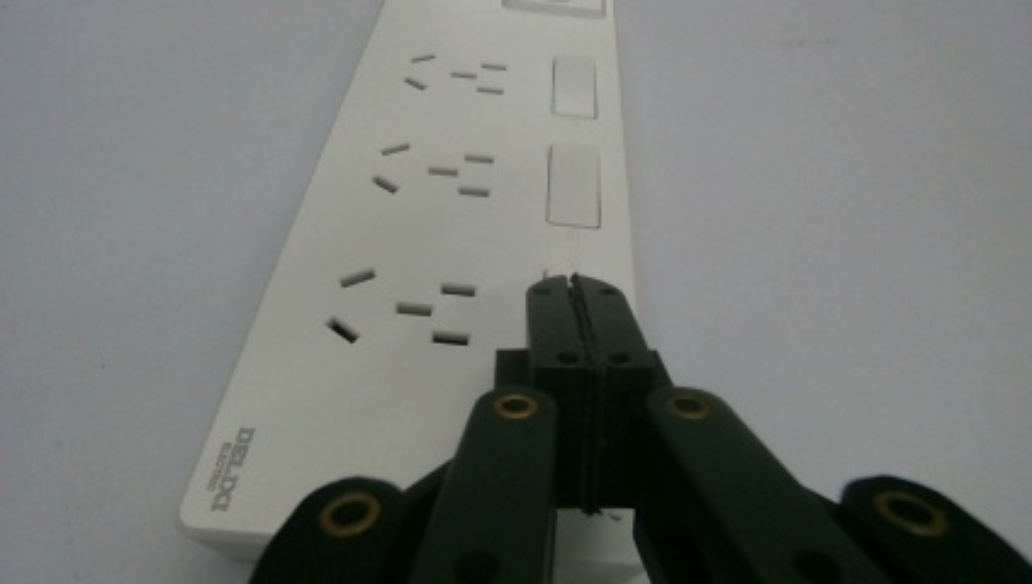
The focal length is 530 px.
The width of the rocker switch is 1.4cm.
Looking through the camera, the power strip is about 12.7cm away.
